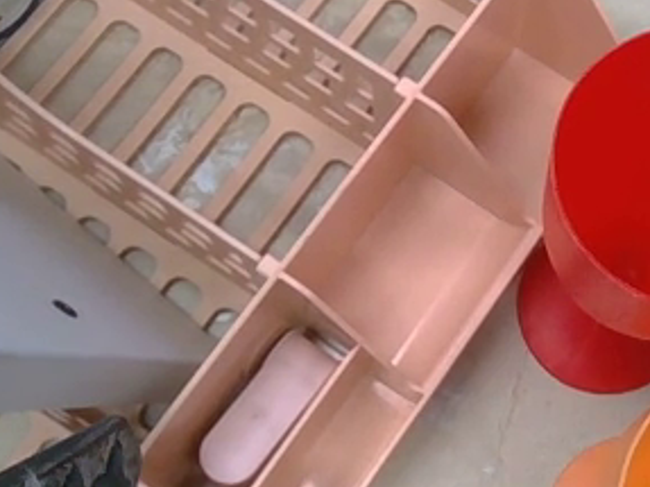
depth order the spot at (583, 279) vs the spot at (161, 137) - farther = The spot at (161, 137)
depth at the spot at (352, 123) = 41.4 centimeters
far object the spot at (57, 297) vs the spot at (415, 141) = The spot at (415, 141)
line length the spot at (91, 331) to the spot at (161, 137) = 16.5 centimeters
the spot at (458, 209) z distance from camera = 39.8 centimeters
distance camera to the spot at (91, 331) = 29.7 centimeters
